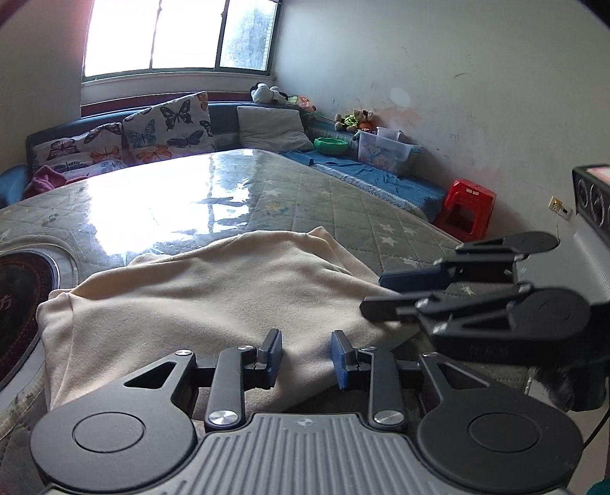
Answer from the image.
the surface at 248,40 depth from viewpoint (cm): 230.4
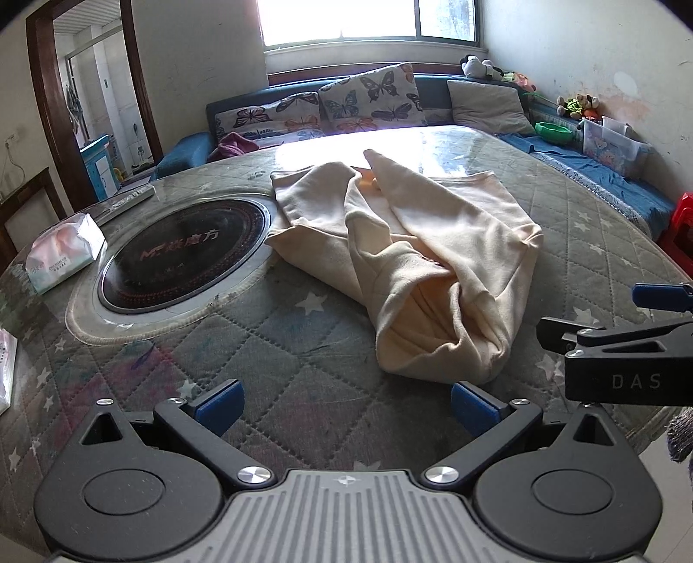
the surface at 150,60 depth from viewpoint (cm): 126.0
